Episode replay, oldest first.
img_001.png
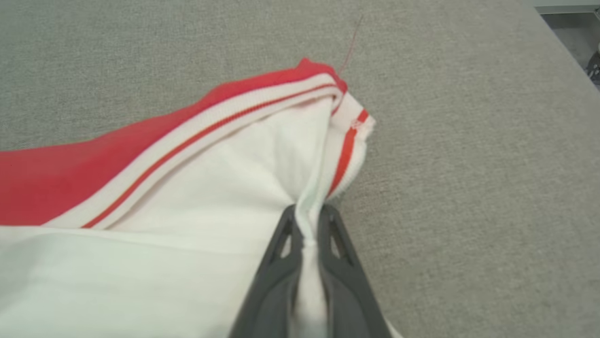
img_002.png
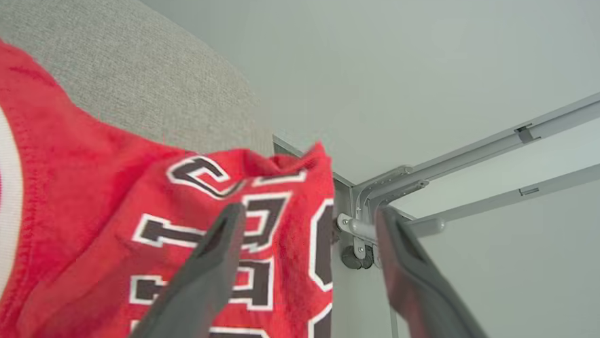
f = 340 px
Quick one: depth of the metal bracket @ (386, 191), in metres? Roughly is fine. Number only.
0.82
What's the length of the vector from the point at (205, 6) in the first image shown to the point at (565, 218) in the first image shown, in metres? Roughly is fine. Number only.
0.26
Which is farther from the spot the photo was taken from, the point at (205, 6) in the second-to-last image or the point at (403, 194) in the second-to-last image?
point at (205, 6) in the second-to-last image
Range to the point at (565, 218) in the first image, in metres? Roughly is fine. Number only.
0.17
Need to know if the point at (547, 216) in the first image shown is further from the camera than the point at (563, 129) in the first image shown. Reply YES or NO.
NO
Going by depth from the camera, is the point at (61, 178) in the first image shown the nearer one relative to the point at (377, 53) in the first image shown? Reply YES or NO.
YES
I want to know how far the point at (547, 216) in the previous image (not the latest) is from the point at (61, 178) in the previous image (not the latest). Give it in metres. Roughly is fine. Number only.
0.25
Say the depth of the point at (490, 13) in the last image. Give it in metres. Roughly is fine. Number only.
0.49
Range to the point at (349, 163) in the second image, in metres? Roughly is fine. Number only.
0.83
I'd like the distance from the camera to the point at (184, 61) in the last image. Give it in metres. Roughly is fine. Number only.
0.27
